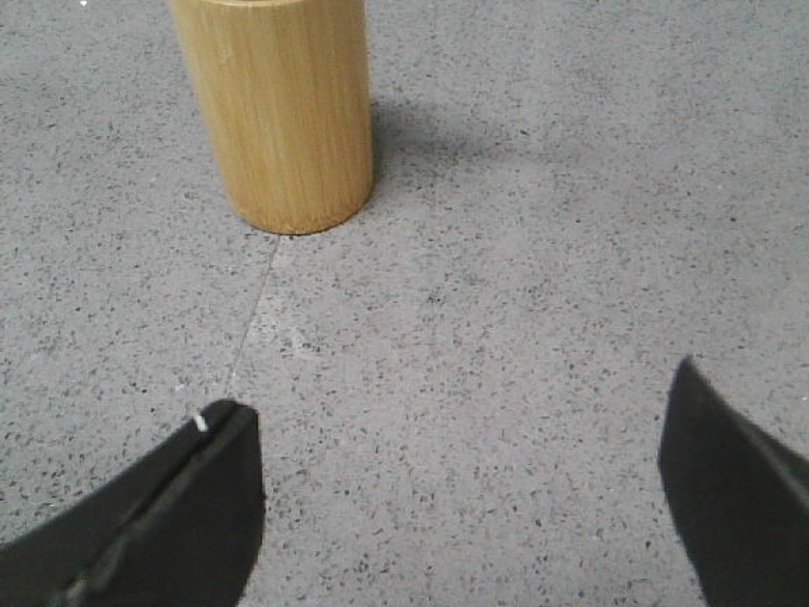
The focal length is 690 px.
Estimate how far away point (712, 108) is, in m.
0.434
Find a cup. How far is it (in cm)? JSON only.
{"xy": [272, 45], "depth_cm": 27.4}
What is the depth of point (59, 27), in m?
0.474
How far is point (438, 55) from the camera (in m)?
0.463
